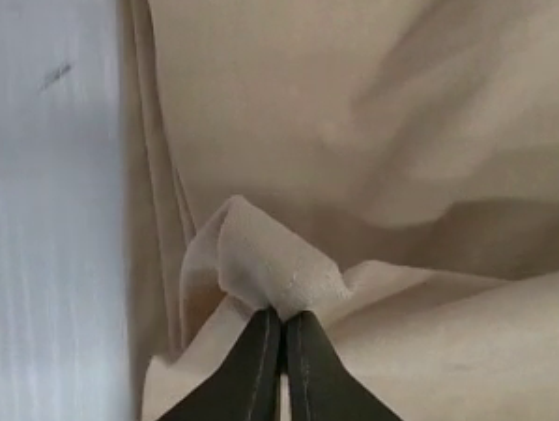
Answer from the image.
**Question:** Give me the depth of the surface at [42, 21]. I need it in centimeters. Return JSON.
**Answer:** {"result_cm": 18.0}

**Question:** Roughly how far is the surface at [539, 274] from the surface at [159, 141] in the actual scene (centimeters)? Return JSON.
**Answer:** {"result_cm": 11.8}

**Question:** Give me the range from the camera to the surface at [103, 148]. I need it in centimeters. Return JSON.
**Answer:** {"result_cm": 19.2}

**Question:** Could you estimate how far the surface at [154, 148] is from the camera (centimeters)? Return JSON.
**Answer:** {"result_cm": 19.2}

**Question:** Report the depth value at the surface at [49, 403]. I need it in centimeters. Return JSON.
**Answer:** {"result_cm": 21.0}

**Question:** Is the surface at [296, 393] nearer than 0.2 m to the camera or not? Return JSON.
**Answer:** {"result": true}

